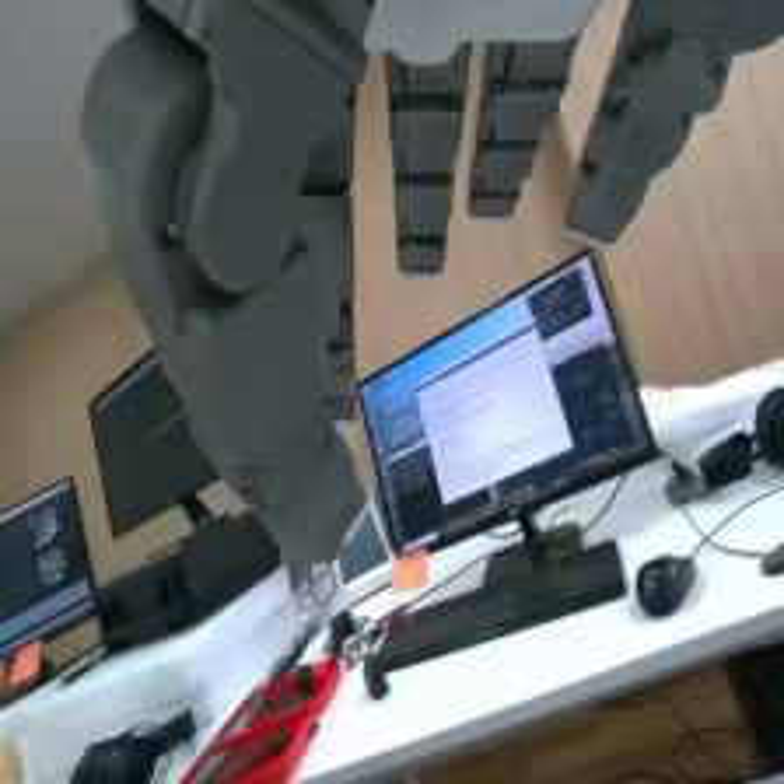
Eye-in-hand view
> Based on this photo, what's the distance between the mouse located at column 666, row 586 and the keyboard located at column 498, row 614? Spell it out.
twenty-six centimetres
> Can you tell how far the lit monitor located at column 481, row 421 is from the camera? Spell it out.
ninety-nine centimetres
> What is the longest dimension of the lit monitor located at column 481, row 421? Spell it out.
fifty-three centimetres
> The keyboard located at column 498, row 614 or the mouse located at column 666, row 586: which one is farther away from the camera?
the keyboard
